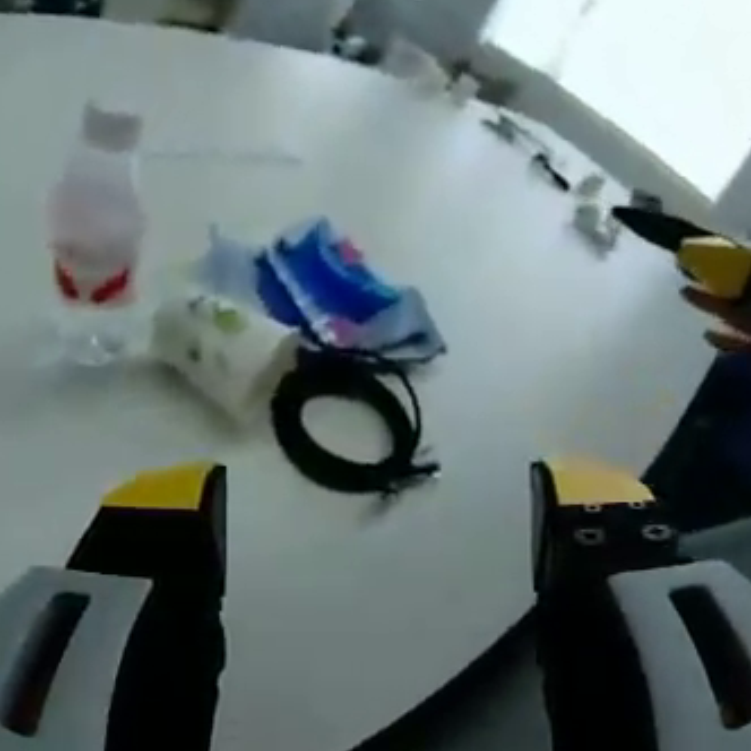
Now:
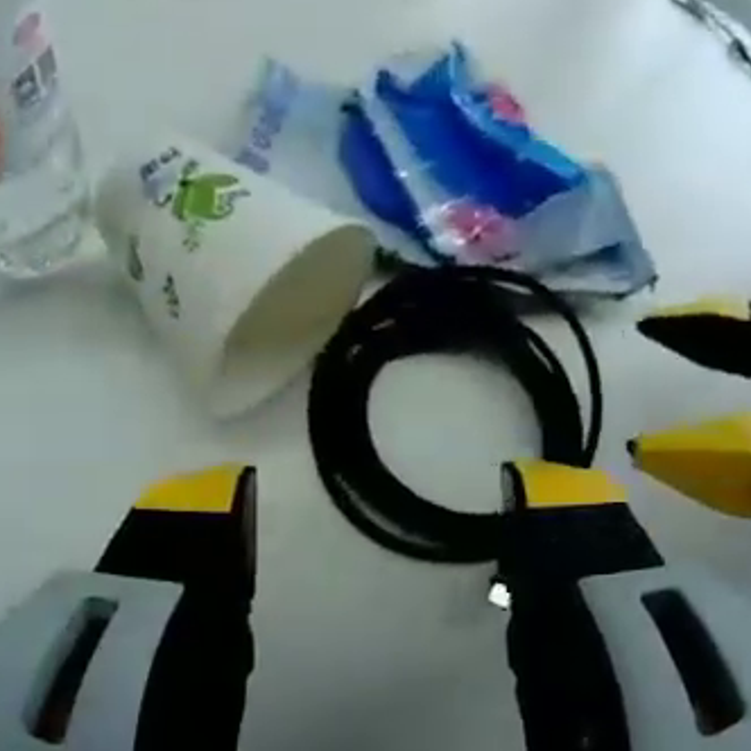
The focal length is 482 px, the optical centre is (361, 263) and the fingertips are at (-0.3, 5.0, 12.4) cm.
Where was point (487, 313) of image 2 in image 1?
[354, 373]
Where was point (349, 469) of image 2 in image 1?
[299, 450]
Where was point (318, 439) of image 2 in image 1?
[283, 437]
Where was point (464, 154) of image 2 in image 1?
[331, 289]
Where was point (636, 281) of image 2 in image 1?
[432, 351]
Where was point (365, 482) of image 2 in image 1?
[309, 456]
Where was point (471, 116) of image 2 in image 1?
[333, 267]
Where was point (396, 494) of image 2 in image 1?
[327, 459]
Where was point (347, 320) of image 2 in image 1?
[284, 380]
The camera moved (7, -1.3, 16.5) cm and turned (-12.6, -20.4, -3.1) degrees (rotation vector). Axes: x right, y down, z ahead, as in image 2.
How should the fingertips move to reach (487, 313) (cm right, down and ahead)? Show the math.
Same point in image 1: (354, 373)
Lens distortion: small
Corrected for the turn = (354, 373) rotated by (12.6, 20.4, 3.1) degrees = (527, 272)
Parallax in y = 272 − 313 = -41 px
Pixels from centre = 272 − 263 = 9 px
Depth = (focal length × move down − pixels from centre × move ahead) / parallax = (482 × (-1.3) − 9 × 16.5) / (-41) = (-626.6 − 148.5) / (-41) = -775.1 / (-41) = 18.9 cm
Right of the camera ≈ 5.1 cm
Down from the camera ≈ 2.0 cm
Offset = (right, down, depth) − fingertips = (5.1, 2.0, 18.9) − (-0.3, 5.0, 12.4) = (5.4, -3.0, 6.5) cm
Would the fingertips close on that exact spot? no
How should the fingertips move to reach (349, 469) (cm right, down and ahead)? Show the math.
Same point in image 1: (299, 450)
Lens distortion: small
Corrected for the turn = (299, 450) rotated by (12.6, 20.4, 3.1) degrees = (465, 338)
Parallax in y = 338 − 469 = -131 px
Pixels from centre = 338 − 263 = 75 px
Depth = (focal length × move down − pixels from centre × move ahead) / parallax = (482 × (-1.3) − 75 × 16.5) / (-131) = (-626.6 − 1237.5) / (-131) = -1864.1 / (-131) = 14.2 cm
Right of the camera ≈ -0.4 cm
Down from the camera ≈ 6.5 cm
Offset = (right, down, depth) − fingertips = (-0.4, 6.5, 14.2) − (-0.3, 5.0, 12.4) = (-0.1, 1.5, 1.8) cm
Would the fingertips close on that exact spot? no
